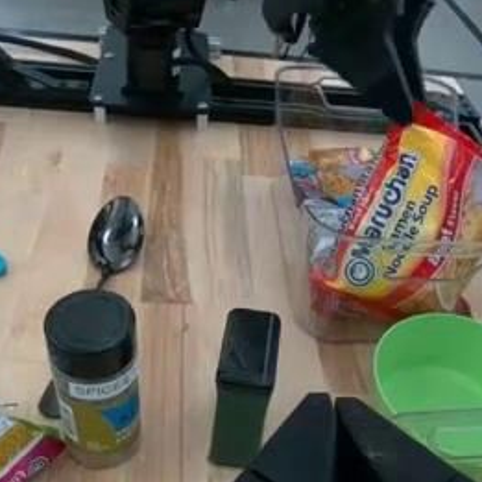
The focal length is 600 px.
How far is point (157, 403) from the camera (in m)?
0.393
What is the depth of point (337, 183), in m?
0.445
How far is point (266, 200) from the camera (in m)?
0.574
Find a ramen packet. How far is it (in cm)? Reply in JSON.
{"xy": [440, 189], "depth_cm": 40.4}
